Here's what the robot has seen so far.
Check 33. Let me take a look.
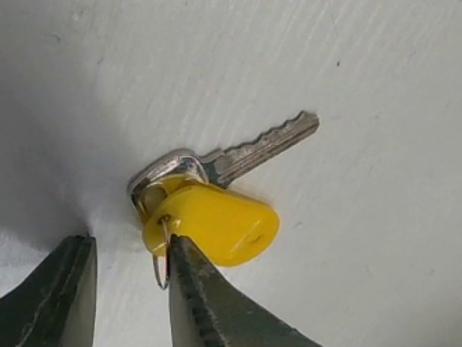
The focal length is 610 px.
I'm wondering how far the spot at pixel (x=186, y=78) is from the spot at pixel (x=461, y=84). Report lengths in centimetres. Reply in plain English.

9.3 centimeters

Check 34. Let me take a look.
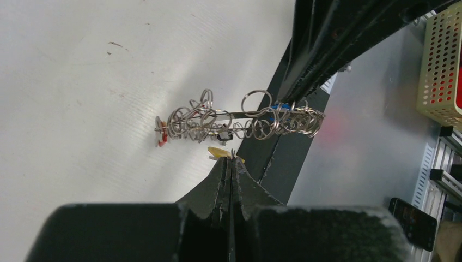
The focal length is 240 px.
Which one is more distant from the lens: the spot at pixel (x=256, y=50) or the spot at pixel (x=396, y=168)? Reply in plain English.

The spot at pixel (x=396, y=168), it's more distant.

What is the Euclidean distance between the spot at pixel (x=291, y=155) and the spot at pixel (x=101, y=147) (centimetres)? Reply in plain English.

30.5 centimeters or so.

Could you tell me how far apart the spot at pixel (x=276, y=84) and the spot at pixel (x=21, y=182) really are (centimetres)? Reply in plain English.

Somewhere around 39.2 centimeters.

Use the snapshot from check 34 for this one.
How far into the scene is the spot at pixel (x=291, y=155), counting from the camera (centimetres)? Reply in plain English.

Depth: 43.1 centimeters.

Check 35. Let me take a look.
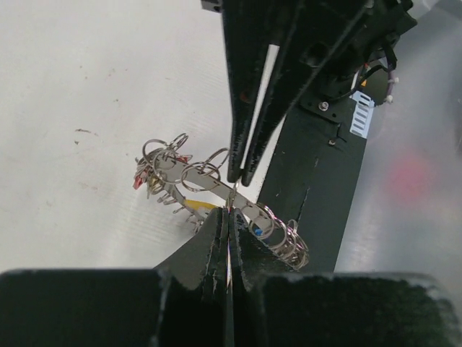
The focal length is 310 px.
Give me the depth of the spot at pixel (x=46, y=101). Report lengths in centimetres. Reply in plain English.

Looks like 38.1 centimeters.

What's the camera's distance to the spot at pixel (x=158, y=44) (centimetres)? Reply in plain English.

I'd say 42.6 centimeters.

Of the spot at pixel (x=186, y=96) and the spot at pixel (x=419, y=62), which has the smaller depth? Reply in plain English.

the spot at pixel (x=186, y=96)

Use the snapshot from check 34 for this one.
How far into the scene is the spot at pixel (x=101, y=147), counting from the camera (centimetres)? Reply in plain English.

It's about 31.5 centimeters away.

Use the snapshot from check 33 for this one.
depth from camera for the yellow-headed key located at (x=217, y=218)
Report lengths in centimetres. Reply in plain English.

Somewhere near 16.3 centimeters.

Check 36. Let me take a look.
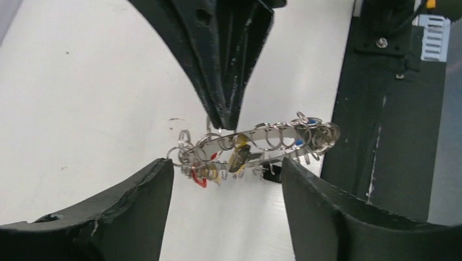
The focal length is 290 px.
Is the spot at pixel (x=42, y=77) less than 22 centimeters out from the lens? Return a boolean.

false

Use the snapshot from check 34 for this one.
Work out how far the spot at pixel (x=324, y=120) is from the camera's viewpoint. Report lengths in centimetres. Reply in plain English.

Roughly 47.1 centimeters from the viewpoint.

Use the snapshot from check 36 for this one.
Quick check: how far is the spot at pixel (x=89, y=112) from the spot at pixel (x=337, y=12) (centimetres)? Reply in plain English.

Roughly 44.4 centimeters.

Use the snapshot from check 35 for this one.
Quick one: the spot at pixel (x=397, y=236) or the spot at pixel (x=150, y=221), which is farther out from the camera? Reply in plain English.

The more distant is the spot at pixel (x=397, y=236).

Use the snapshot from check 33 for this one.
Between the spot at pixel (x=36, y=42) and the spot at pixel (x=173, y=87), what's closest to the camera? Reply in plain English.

The spot at pixel (x=36, y=42) is nearer.

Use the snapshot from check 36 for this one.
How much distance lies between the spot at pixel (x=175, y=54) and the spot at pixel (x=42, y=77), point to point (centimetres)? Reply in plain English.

Best guess: 51.4 centimeters.

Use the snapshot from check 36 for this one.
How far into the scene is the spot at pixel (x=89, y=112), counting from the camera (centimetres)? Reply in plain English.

About 50.0 centimeters.

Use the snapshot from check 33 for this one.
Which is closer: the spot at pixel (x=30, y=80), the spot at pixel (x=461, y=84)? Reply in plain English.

Pretty sure it's the spot at pixel (x=30, y=80).

